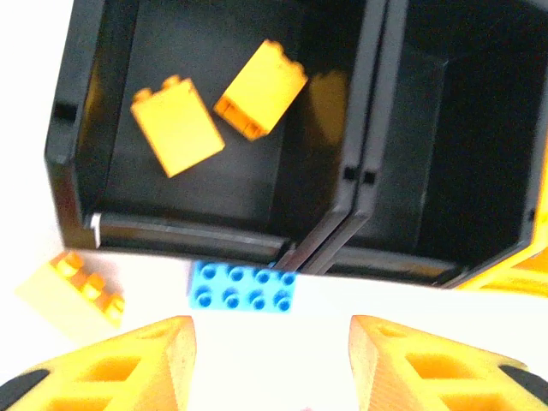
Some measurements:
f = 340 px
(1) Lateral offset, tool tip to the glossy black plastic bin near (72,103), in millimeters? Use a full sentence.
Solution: Compared with the fingertips, the glossy black plastic bin near (72,103) sits off to the side by 67 millimeters to the left.
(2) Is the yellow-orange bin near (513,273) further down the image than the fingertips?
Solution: No.
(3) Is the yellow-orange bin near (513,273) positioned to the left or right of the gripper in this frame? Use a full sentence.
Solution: Measured against the claw, the yellow-orange bin near (513,273) lies right.
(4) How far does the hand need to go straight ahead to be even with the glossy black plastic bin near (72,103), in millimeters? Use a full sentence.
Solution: In the pointing direction, the distance still to close between the jaws and the glossy black plastic bin near (72,103) is 49 millimeters.
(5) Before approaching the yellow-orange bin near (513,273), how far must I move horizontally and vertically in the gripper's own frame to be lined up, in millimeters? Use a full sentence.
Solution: The sideways and vertical offset from the gripper's axis to the yellow-orange bin near (513,273) is 169 millimeters to the right and 71 millimeters down.
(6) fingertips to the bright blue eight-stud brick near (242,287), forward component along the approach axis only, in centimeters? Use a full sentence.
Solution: The fingertips would draw level with the bright blue eight-stud brick near (242,287) after a forward move of 8.9 centimeters.
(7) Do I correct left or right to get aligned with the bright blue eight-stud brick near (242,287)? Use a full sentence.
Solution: Aligning the TCP with the bright blue eight-stud brick near (242,287) requires a shift to the left.
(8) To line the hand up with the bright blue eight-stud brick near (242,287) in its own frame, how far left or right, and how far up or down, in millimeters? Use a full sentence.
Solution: To center the bright blue eight-stud brick near (242,287) on the tool axis, the gripper moves 16 millimeters to the left and 57 millimeters down.
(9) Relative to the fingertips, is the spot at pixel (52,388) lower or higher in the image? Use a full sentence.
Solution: In the image, the spot at pixel (52,388) appears lower than the fingertips.
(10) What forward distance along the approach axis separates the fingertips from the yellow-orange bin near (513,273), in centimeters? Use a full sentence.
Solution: In the gripper's forward direction, the gap from the tips to the yellow-orange bin near (513,273) measures 11.8 centimeters.
